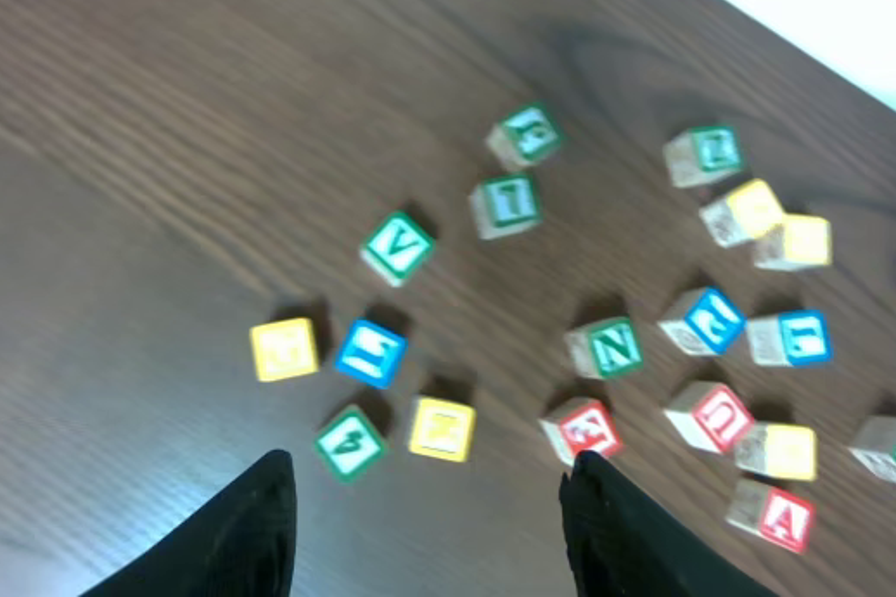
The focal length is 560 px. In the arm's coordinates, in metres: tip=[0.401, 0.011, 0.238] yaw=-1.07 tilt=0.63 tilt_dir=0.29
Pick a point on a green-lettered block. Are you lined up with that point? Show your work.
Green-lettered block: at (350, 447)
Going straight down, the gripper lands at: (361, 405)
Offset right in the image: about -0.007 m
Offset up in the image: about -0.020 m
Image right, in the arm's axes = (cos(yaw), sin(yaw)) = (cos(-1.07), sin(-1.07)) = (0.480, -0.877)
Image up, in the arm's axes = (-sin(yaw), cos(yaw)) = (0.877, 0.480)
Move = offset right * image right + offset up * image up = -0.007 * (0.480, -0.877) + (-0.020) * (0.877, 0.480) = (-0.021, -0.003) m
New position = tip + move = (0.401, 0.011) + (-0.021, -0.003) = (0.380, 0.008) m
Distance to move = sqrt((-0.021)^2 + (-0.003)^2) = 0.021 m
Lined up (within 0.02 m)? 0.021 >= 0.02, so no
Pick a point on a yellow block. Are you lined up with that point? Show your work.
Yellow block: at (286, 353)
Going straight down, the gripper lands at: (361, 405)
Offset right in the image: about -0.043 m
Offset up in the image: about 0.028 m
Image right, in the arm's axes = (cos(yaw), sin(yaw)) = (cos(-1.07), sin(-1.07)) = (0.480, -0.877)
Image up, in the arm's axes = (-sin(yaw), cos(yaw)) = (0.877, 0.480)
Move = offset right * image right + offset up * image up = -0.043 * (0.480, -0.877) + 0.028 * (0.877, 0.480) = (0.004, 0.051) m
New position = tip + move = (0.401, 0.011) + (0.004, 0.051) = (0.405, 0.062) m
Distance to move = sqrt(0.004^2 + 0.051^2) = 0.051 m
Lined up (within 0.02 m)? 0.051 >= 0.02, so no
